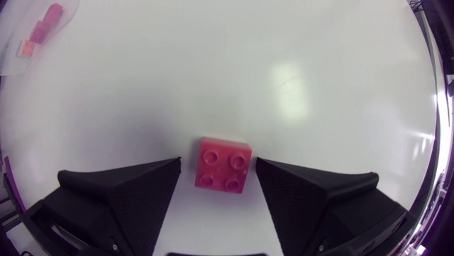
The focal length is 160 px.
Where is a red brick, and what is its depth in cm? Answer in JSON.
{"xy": [223, 165], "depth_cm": 9.8}
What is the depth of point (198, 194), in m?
0.118
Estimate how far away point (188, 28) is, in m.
0.110
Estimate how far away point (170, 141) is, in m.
0.115
